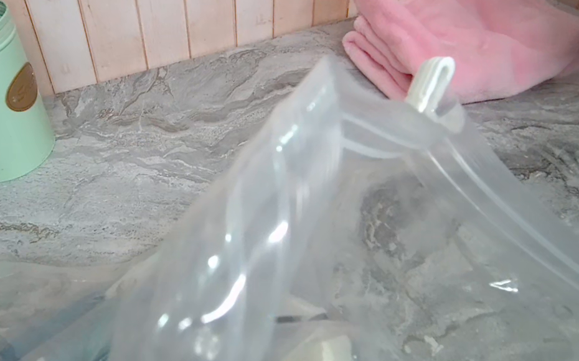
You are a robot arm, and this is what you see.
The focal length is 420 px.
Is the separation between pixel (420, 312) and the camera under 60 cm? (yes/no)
Yes.
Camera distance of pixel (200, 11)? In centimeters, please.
55.9 cm.
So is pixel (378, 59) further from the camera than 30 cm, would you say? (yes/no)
Yes.
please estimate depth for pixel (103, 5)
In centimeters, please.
48.5 cm.
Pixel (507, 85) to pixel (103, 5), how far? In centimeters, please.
48.1 cm.
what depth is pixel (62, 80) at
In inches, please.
20.1 in.
